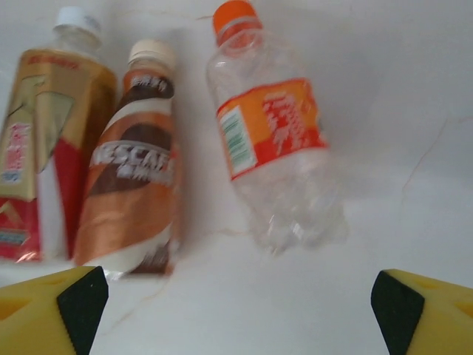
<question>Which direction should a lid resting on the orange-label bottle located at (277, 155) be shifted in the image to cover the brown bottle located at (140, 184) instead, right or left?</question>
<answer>Left</answer>
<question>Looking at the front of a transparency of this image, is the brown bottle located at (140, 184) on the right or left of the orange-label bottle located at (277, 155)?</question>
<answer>Left</answer>
